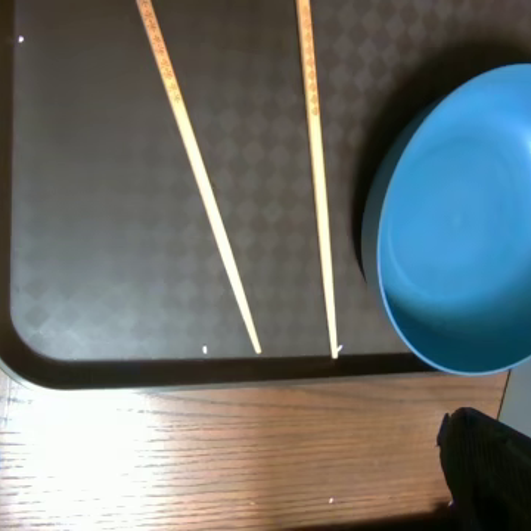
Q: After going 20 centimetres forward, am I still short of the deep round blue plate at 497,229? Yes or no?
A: yes
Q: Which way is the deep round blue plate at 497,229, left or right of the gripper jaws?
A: right
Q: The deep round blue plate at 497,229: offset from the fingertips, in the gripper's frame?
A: right: 21.5 centimetres, down: 6.2 centimetres, forward: 26.7 centimetres
